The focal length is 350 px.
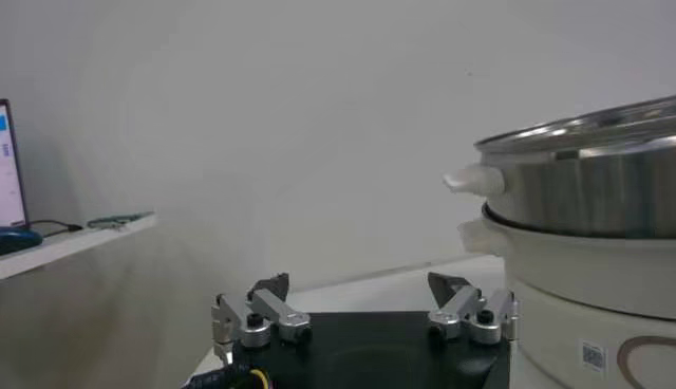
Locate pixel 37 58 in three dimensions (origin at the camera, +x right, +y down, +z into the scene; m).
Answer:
(-0.595, -0.272, 0.673)

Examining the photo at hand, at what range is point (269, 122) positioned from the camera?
0.651 m

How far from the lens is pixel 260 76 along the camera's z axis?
2.104 ft

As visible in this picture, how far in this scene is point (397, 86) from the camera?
622 millimetres

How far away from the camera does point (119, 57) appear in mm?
659

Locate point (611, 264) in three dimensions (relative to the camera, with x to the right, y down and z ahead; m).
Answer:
(0.187, 0.046, 0.237)

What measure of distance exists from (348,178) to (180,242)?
1.196 feet

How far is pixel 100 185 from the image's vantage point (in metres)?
0.697

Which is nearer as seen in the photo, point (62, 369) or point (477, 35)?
point (477, 35)

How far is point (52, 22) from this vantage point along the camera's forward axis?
66.1cm

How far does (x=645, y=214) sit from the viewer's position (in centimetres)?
21.7

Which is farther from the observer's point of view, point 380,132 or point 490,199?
point 380,132

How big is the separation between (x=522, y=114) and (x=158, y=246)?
0.739 metres

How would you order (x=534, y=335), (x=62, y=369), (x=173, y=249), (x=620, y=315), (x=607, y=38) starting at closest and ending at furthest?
(x=620, y=315) < (x=534, y=335) < (x=607, y=38) < (x=173, y=249) < (x=62, y=369)

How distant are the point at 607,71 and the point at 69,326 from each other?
116.5 centimetres

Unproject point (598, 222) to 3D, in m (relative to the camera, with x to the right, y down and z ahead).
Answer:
(0.178, 0.017, 0.237)

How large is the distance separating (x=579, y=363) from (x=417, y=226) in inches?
15.38

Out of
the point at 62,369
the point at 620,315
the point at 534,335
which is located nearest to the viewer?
the point at 620,315

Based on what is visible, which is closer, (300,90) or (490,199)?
(490,199)

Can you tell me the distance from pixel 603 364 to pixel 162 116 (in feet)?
2.415

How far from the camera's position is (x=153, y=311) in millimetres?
723

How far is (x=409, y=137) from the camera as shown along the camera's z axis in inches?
24.88

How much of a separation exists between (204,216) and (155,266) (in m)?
0.155
